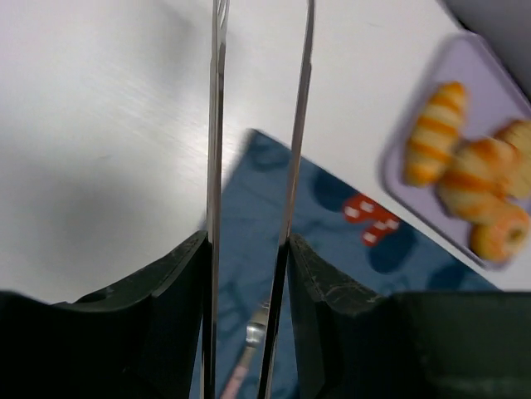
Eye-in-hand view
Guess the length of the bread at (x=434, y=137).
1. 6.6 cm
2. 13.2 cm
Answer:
2.
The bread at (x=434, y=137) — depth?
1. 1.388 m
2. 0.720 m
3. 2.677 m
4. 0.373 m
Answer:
4.
